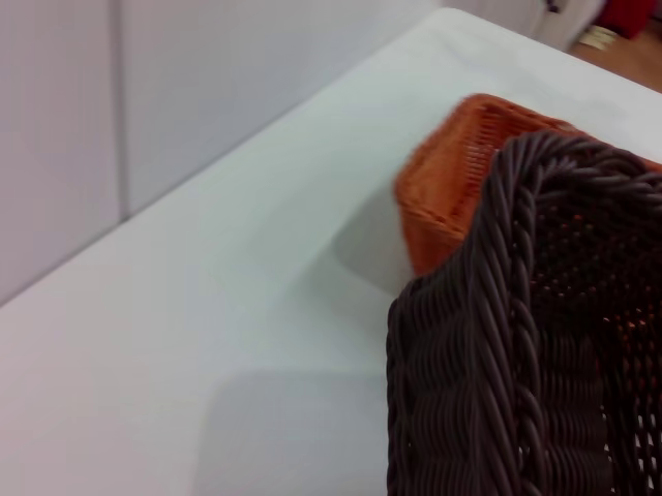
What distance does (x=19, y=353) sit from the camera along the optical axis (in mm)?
421

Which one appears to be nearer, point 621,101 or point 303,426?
point 303,426

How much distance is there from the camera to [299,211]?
22.00 inches

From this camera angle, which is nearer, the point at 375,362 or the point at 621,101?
the point at 375,362

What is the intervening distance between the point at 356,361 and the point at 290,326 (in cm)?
5.6

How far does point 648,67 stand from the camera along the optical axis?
2543 millimetres

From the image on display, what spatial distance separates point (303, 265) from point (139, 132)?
0.532ft

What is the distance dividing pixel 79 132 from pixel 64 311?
12.7 cm

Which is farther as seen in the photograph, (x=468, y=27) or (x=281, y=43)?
(x=468, y=27)

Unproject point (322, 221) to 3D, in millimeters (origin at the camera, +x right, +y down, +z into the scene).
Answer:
(-2, -26, 554)

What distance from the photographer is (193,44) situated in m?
0.464

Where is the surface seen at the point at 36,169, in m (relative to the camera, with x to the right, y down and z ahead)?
(-0.182, -0.051, 0.403)

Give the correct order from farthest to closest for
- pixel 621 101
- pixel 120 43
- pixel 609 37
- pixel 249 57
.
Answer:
pixel 609 37, pixel 621 101, pixel 249 57, pixel 120 43

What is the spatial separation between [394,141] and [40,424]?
0.425 metres

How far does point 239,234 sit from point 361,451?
210 mm

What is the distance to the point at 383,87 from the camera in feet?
2.377

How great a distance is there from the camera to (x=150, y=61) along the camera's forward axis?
43.6 cm

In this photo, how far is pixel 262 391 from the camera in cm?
42.8

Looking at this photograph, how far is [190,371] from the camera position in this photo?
430 millimetres

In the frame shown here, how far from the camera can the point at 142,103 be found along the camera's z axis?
0.452 metres

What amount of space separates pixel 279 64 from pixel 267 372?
29.3cm

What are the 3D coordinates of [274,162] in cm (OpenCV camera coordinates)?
(-4.7, -8.4, 60.0)

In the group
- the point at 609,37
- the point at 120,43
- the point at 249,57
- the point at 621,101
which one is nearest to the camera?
the point at 120,43
